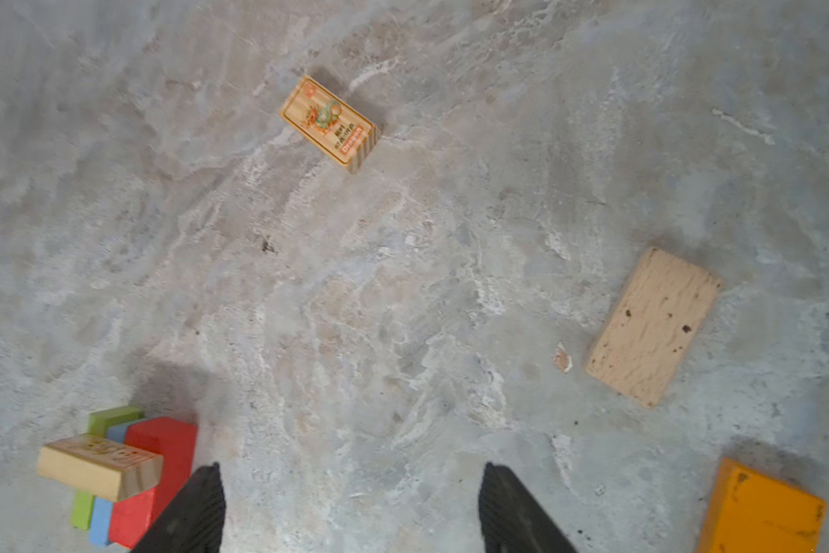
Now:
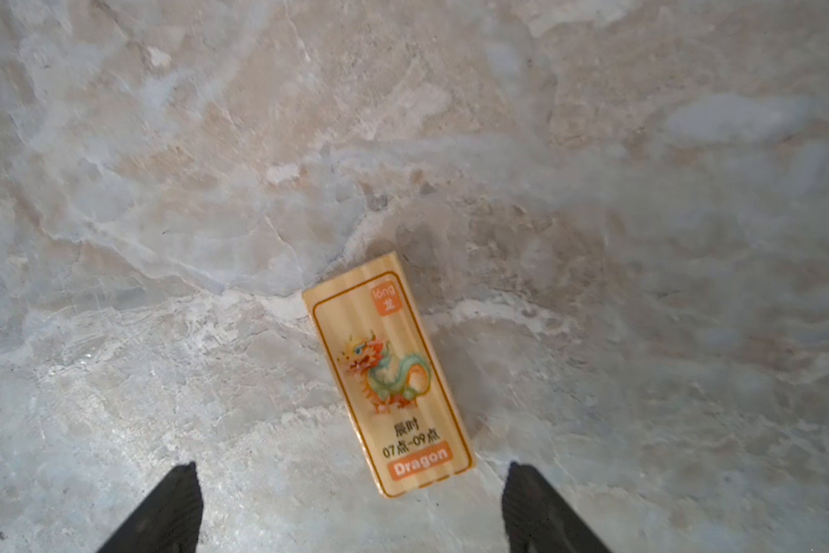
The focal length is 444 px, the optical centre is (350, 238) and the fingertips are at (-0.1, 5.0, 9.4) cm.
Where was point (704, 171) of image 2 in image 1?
out of view
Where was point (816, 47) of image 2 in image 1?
out of view
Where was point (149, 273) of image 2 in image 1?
[222, 165]
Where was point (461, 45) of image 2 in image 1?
out of view
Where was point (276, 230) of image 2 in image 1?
[264, 111]
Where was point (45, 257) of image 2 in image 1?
[179, 190]
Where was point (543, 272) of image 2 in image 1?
[376, 48]
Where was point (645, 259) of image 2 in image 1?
[414, 14]
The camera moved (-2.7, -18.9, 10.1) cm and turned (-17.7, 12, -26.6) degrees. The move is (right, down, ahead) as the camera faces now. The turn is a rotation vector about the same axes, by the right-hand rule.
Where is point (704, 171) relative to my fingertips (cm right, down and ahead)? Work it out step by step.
In image 1: out of view, so can't triangulate
Estimated depth ~ 12.7 cm
Right of the camera = (x - centre x) * depth / focal length = (704 - 350) * 12.7 / 444 = 10.1 cm
Down from the camera = (y - centre y) * depth / focal length = (171 - 238) * 12.7 / 444 = -1.9 cm
From the fingertips = (right, down, depth) - fingertips = (10.1, -1.9, 12.7) - (-0.1, 5.0, 9.4) = (10.2, -6.9, 3.3) cm
If I closed now, would that point be between the fingertips? no
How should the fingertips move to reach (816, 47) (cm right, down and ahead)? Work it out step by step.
In image 1: out of view, so can't triangulate
Estimated depth ~ 12.2 cm
Right of the camera ~ 12.8 cm
Down from the camera ~ -4.9 cm
From the fingertips = (right, down, depth) - fingertips = (12.8, -4.9, 12.2) - (-0.1, 5.0, 9.4) = (12.9, -9.9, 2.8) cm
If I closed now, would that point be between the fingertips? no
